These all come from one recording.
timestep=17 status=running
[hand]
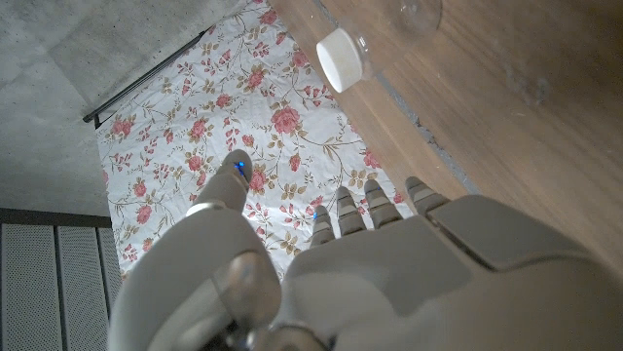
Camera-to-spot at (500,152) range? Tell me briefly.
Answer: Estimated at 16.4 cm.
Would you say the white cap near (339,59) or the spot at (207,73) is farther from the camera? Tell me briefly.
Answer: Probably the spot at (207,73).
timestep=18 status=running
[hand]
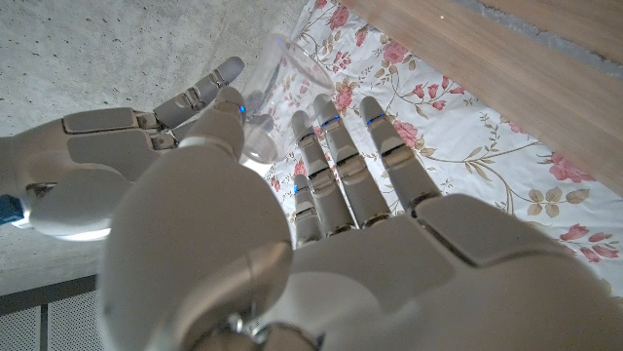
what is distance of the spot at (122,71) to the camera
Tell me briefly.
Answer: The depth is 60.3 cm.
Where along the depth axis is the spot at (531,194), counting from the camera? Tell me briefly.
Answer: I'd say 36.2 cm.
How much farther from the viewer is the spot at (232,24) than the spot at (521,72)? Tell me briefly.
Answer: About 44.3 cm.
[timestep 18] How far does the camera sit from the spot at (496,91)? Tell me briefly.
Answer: It's roughly 31.4 cm from the lens.
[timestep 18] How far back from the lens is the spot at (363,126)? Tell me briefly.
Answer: 55.5 cm.
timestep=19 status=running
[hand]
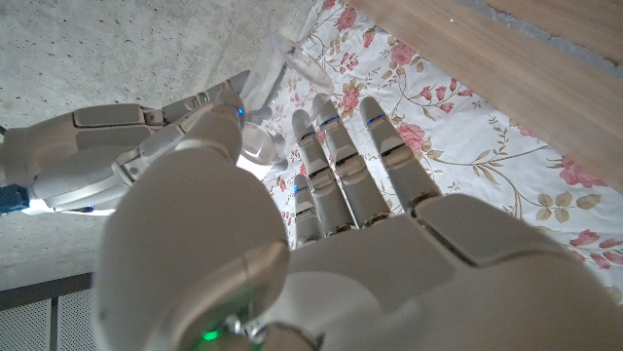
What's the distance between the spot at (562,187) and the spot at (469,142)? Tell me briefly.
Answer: ~14.1 cm
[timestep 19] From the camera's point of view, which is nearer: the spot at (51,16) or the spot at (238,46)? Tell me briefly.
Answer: It's the spot at (51,16).
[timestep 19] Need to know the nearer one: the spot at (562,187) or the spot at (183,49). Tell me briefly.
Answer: The spot at (562,187), by the look of it.
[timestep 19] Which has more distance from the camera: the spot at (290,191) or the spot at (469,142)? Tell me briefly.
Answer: That would be the spot at (290,191).
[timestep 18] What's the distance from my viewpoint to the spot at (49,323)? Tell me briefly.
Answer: About 87.6 cm from the camera.
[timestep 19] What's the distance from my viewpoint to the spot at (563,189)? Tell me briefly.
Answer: Somewhere near 34.3 cm.
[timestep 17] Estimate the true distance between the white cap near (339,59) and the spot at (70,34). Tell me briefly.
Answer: Roughly 102.6 cm in a straight line.
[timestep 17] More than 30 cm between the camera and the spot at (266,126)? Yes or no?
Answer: Yes.
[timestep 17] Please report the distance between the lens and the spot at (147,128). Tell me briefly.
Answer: The depth is 78.4 cm.
